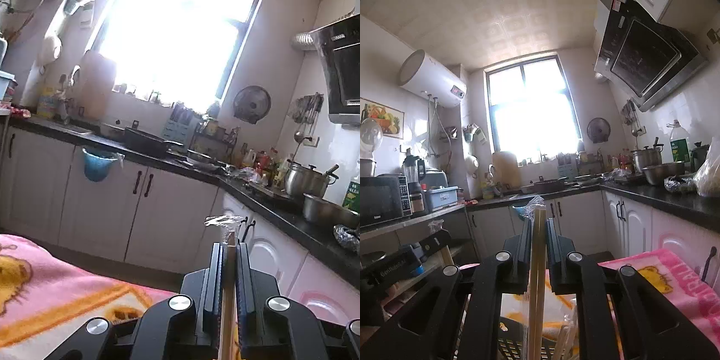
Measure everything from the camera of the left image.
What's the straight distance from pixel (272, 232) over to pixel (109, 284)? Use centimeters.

62.5cm.

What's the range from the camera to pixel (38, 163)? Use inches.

50.6in.

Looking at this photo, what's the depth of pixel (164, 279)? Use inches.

58.2in.

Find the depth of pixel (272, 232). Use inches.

35.3in.

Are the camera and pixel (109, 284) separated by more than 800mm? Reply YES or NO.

NO.

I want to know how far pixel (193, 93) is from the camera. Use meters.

1.986m.

